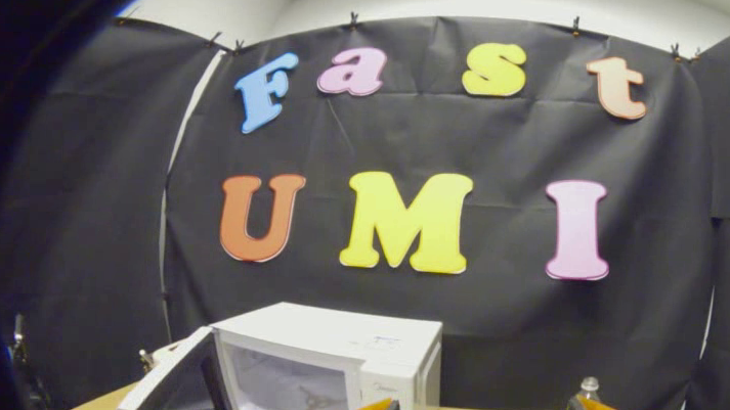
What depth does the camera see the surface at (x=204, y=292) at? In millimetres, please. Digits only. 974
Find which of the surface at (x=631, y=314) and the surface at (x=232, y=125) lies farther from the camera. surface at (x=232, y=125)
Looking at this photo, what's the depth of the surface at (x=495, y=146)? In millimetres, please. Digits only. 867
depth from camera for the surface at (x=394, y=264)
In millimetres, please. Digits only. 888
